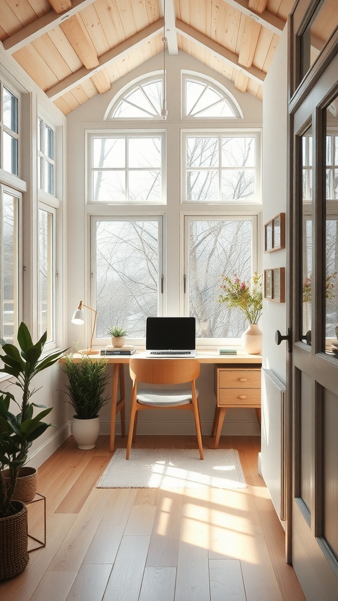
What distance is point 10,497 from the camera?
2316 millimetres

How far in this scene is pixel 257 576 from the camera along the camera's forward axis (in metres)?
2.20

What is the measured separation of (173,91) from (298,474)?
3.59 metres

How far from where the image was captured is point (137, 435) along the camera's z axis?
4.50 m

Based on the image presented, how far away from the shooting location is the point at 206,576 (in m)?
2.21

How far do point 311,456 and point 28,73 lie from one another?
3.19m

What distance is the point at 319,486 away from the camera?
70.3 inches

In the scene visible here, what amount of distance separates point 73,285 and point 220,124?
6.46 feet

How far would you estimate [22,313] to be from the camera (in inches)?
139

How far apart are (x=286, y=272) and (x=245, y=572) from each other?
137cm

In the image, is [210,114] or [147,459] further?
[210,114]

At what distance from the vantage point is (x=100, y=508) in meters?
2.94

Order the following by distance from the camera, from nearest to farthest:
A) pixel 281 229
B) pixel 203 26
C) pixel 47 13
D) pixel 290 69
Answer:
pixel 290 69, pixel 281 229, pixel 47 13, pixel 203 26

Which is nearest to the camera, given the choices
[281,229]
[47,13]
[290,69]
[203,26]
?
[290,69]

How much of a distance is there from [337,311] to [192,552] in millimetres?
1495

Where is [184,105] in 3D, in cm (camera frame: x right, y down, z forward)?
(14, -178, 457)

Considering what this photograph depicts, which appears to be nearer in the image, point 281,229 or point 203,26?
point 281,229

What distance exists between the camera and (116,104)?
460 cm

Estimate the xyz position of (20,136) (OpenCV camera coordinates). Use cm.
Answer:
(-105, -116, 354)

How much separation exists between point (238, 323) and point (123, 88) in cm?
239

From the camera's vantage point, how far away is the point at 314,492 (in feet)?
5.90

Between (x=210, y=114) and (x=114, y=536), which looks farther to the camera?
(x=210, y=114)

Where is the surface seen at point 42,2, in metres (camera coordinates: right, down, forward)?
(-0.80, -1.89, 3.17)
